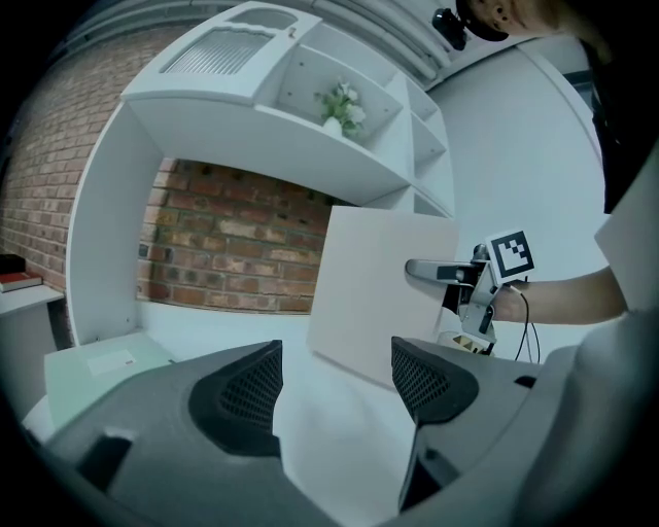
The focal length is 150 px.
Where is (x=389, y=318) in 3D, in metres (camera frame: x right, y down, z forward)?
(0.096, 0.095, 0.250)

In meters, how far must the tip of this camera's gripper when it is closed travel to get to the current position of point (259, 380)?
0.066

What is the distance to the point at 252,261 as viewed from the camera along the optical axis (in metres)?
0.474

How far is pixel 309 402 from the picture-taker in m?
0.182

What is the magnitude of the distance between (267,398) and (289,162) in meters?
0.440

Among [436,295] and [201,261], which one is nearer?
[436,295]

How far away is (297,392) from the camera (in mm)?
197

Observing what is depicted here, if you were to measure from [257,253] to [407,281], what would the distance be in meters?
0.445

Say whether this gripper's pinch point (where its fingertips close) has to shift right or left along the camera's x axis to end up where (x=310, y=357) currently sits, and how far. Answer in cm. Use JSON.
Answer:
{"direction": "left", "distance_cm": 5.8}

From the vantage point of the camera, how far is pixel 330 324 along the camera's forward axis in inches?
12.42

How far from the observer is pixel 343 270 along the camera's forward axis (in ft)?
1.001

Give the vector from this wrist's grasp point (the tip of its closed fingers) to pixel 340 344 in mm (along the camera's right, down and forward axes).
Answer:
(5, 113, 188)

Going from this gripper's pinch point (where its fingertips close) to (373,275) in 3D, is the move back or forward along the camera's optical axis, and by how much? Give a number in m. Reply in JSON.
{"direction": "forward", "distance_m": 0.161}

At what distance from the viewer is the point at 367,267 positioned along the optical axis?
278 millimetres

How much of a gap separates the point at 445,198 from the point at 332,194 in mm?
455

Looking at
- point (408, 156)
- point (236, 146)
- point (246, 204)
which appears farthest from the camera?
point (246, 204)

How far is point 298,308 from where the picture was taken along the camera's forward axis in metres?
0.549

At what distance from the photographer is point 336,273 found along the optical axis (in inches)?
12.36

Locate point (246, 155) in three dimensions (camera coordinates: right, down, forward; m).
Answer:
(-0.221, -0.272, 0.318)

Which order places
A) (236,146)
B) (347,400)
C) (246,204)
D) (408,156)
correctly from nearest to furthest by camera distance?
(347,400) < (236,146) < (408,156) < (246,204)

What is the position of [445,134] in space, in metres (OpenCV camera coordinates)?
(0.524, -0.608, 0.510)

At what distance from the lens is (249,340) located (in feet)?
1.332

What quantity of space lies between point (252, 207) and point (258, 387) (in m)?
0.524

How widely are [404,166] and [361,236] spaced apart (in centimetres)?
28.8

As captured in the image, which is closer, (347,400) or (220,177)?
(347,400)

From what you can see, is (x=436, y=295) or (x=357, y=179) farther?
(x=357, y=179)

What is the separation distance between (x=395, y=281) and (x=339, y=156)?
0.960 feet
